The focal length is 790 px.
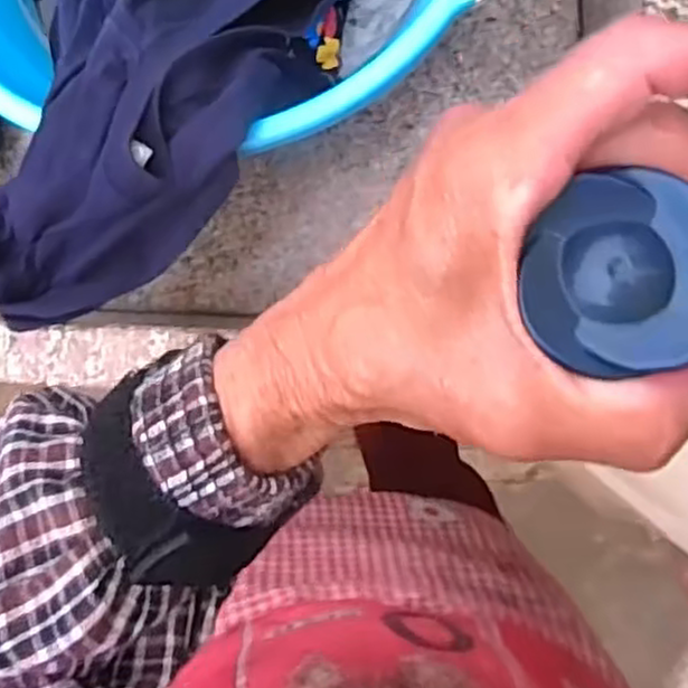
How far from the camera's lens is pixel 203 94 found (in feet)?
1.539

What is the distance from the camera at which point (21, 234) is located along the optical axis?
1.565 ft

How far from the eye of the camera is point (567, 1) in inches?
23.99

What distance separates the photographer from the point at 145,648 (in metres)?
0.249

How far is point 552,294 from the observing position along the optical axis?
0.177 meters

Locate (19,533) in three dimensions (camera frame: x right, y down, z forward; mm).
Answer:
(-88, 49, 222)

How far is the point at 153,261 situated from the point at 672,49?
0.370 metres

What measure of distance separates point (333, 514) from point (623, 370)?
546 mm

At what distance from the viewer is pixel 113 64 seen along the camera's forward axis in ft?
1.473

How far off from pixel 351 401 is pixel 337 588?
36.3cm

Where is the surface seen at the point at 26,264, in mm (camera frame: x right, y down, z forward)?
(-197, -50, 476)

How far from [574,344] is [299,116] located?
0.328m

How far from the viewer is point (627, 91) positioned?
0.154 meters

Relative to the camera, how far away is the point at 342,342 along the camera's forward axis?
7.52 inches

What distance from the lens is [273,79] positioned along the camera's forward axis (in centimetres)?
48.5

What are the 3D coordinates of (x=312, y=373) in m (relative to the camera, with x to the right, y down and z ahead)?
(-0.008, 0.006, 0.198)
